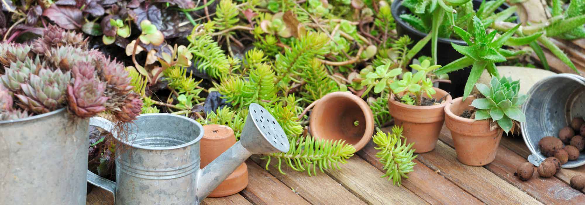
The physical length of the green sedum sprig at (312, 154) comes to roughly 11.8 centimetres.
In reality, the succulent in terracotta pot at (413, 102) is 9.4 centimetres wide.
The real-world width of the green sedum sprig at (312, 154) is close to 4.9 centimetres.
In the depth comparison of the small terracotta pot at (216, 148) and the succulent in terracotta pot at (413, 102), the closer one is the small terracotta pot.
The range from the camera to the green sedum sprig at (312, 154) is 101.5 centimetres.
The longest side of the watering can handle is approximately 9.4 centimetres.
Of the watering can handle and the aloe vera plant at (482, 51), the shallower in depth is the watering can handle.
